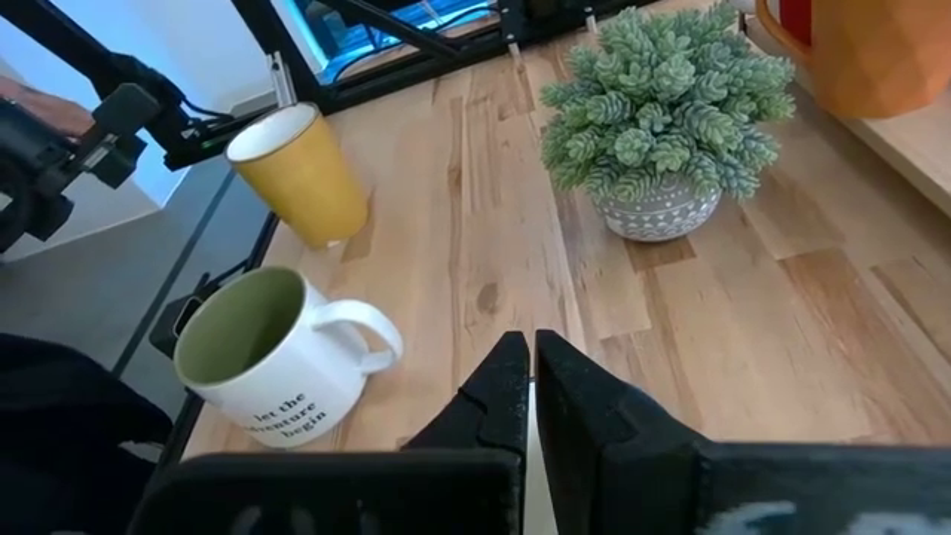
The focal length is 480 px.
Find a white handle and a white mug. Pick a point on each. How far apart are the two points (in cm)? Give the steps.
White handle: pixel (351, 311), depth ≈ 29.4 cm
White mug: pixel (275, 361), depth ≈ 27.9 cm
Difference in the image plane ≈ 4.9 cm
Depth difference = 29.4 − 27.9 = 1.5 cm
Distance = √(difference in the image plane² + depth difference²) = √(4.9² + 1.5²) = 5.1 cm
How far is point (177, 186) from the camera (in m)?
2.907
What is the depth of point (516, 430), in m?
0.062
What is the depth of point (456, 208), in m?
0.464
